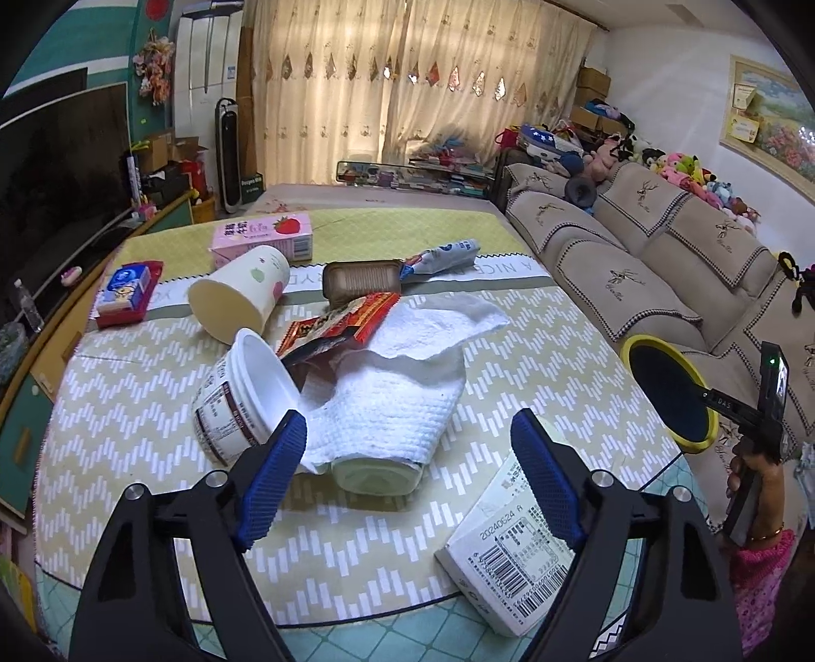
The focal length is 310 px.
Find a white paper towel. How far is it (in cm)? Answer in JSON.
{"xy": [391, 398], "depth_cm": 17.1}
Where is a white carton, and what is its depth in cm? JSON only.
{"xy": [505, 559], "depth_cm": 13.1}
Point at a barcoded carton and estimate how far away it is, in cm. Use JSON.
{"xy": [290, 233], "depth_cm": 33.0}
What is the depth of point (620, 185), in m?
1.579
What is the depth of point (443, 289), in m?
0.349
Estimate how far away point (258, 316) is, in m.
0.226
